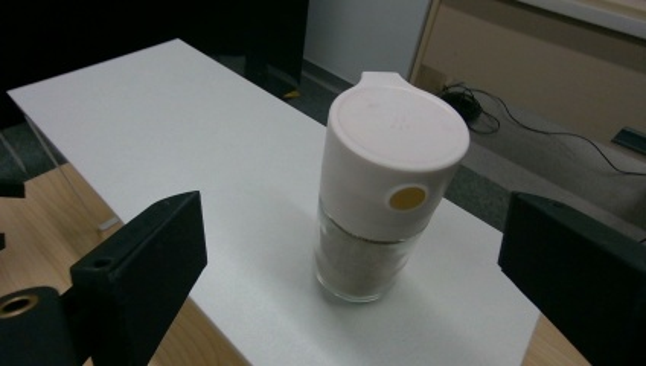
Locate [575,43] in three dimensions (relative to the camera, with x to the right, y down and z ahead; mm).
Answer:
(875, -483, 1138)

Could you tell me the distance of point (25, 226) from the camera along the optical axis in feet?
1.54

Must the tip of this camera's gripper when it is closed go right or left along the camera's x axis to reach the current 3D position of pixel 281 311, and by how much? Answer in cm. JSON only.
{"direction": "left", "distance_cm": 3.4}

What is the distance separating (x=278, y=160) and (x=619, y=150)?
57.84 inches

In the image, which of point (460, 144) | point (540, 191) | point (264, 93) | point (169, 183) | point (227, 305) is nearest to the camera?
point (460, 144)

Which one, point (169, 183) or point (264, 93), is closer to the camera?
point (169, 183)

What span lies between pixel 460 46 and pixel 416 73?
24.6cm

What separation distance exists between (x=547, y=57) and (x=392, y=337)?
139.5cm

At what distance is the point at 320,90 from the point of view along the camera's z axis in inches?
74.04

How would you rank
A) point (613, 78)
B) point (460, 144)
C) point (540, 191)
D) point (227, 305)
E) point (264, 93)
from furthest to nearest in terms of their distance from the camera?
point (540, 191)
point (613, 78)
point (264, 93)
point (227, 305)
point (460, 144)

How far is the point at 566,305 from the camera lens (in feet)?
0.25

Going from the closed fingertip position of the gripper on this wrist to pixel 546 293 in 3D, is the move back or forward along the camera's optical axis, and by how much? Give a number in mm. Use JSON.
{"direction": "back", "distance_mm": 32}

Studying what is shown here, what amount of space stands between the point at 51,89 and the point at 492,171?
64.52 inches

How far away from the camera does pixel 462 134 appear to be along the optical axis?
13.9cm

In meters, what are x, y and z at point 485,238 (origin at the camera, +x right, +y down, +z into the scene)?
(0.126, 0.043, 0.256)

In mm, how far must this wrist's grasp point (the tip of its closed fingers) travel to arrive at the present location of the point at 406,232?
56

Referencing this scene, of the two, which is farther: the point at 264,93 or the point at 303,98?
the point at 303,98

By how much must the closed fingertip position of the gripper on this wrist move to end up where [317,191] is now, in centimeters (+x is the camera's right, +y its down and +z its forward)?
(-1.3, 0.0, 15.9)

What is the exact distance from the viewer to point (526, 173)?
1.58 metres

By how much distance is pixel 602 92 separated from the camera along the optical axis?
3.794 feet

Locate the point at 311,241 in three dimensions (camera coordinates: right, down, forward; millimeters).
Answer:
(-8, 42, 239)

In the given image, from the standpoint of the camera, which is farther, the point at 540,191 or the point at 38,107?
the point at 540,191

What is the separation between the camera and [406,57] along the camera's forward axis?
1584 mm

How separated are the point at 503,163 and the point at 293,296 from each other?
167.7 cm

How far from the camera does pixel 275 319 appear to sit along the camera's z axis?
19.8 centimetres

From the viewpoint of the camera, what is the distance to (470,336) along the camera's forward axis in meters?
0.20

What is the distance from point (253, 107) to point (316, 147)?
0.09 m
